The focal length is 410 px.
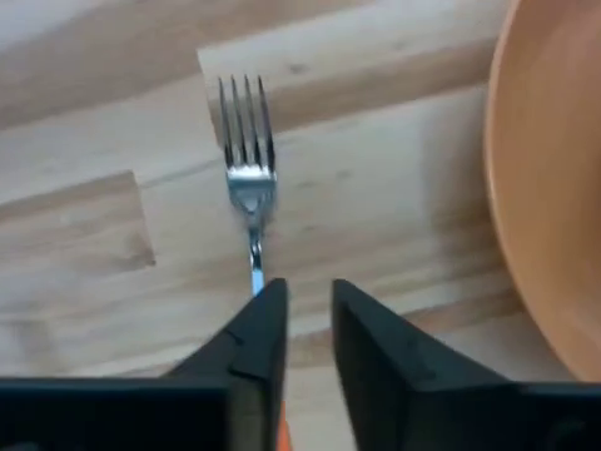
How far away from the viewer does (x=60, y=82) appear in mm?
179

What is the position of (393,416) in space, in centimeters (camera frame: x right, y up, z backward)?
(1.4, -3.0, -6.3)

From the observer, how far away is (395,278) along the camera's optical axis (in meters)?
0.183

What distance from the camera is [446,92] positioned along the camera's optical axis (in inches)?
7.07

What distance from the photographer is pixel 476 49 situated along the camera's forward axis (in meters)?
0.179

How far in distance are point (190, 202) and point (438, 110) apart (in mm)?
117

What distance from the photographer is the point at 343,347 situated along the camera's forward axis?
90 mm

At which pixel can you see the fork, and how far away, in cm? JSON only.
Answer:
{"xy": [249, 163], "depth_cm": 18.0}

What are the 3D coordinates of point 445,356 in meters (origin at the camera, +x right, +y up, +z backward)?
(0.023, -0.021, -0.065)

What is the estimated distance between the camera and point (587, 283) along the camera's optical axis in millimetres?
181

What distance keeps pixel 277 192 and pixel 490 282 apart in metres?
0.102

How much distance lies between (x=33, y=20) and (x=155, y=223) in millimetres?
109

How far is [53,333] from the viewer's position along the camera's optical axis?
0.184 m

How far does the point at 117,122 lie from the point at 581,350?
22.7 cm

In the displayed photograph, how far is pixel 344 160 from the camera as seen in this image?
0.593 feet
